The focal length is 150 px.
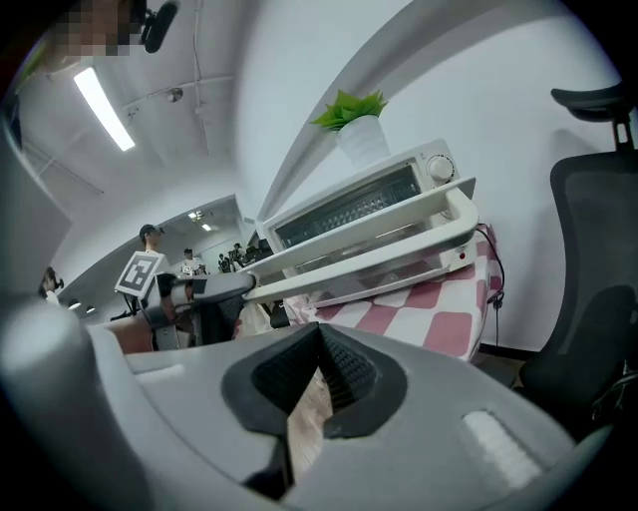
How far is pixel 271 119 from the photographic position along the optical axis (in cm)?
87.6

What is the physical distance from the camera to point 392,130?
1.644ft

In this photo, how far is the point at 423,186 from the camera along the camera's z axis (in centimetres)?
22.4

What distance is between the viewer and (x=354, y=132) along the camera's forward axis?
24.3 centimetres

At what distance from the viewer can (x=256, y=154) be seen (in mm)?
1370

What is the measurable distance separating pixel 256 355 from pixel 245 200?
10.254 ft

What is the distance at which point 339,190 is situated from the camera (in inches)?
10.40

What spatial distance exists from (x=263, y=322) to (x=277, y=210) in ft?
5.234

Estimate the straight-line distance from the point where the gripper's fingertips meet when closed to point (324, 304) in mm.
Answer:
273

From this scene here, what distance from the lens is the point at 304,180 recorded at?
3.893 ft

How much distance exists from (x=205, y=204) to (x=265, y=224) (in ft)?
9.511

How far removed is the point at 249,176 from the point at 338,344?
7.790ft

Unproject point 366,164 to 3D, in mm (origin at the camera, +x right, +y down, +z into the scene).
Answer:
(92, -177, 269)

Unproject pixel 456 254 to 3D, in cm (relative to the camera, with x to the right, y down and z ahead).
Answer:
(26.3, 0.2, 23.4)

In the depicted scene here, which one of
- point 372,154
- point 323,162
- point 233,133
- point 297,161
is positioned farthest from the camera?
point 233,133

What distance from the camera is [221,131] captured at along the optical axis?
1927mm

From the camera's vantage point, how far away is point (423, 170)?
21.1 cm

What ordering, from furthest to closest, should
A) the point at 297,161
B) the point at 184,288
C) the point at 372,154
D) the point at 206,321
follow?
the point at 297,161 > the point at 372,154 > the point at 206,321 > the point at 184,288

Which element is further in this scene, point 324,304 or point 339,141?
point 324,304

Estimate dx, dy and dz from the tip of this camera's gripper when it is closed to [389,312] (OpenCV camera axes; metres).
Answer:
(0.143, 0.065, 0.163)

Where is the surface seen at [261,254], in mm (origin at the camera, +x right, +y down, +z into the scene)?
(-635, 12, 1576)

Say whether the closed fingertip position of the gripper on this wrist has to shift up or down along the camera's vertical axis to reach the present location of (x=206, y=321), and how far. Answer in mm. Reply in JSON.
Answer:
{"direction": "down", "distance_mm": 43}

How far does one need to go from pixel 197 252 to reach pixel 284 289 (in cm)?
548.9

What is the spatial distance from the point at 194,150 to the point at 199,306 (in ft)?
12.199

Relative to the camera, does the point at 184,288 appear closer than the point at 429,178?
Yes

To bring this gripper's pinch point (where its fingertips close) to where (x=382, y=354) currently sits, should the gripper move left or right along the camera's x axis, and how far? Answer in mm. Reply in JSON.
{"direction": "right", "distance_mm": 38}

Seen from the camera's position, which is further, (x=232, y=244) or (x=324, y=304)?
(x=232, y=244)
